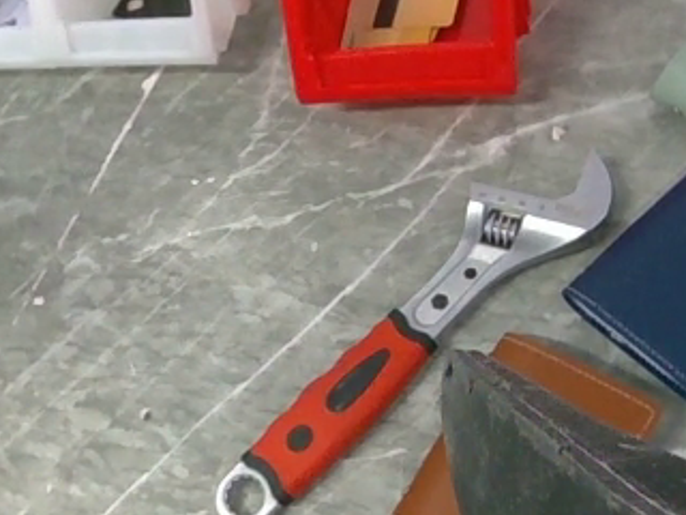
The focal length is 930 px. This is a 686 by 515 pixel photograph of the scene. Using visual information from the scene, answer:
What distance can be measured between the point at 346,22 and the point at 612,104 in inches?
6.40

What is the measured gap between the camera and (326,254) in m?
0.516

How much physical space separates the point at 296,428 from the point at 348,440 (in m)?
0.026

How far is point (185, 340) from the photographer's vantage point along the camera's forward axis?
51.7cm

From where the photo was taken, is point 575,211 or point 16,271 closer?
point 575,211

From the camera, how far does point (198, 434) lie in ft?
1.611

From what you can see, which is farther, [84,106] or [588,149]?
[84,106]

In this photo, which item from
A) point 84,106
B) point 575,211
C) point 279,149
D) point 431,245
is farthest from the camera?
point 84,106

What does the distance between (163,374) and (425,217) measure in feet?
0.548

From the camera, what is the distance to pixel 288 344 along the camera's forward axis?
49.9 cm

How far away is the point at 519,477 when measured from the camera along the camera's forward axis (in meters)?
0.117

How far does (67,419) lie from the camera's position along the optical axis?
51.7 cm

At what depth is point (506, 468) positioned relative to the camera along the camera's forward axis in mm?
121

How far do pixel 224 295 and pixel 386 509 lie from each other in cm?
15.1

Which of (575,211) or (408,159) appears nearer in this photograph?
(575,211)

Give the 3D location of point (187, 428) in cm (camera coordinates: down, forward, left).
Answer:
(9.2, 49.5, 8.5)

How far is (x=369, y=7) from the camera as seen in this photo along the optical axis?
570 mm

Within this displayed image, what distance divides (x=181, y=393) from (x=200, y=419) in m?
0.019

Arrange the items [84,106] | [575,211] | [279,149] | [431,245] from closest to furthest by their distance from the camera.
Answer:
1. [575,211]
2. [431,245]
3. [279,149]
4. [84,106]

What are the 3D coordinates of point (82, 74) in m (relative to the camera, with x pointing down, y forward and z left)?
(-0.128, 0.630, 0.182)

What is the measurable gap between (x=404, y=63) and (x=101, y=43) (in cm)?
20.5

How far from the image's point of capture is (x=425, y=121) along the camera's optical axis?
0.534 meters

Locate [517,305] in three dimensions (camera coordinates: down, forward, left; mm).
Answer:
(24, 473, -83)
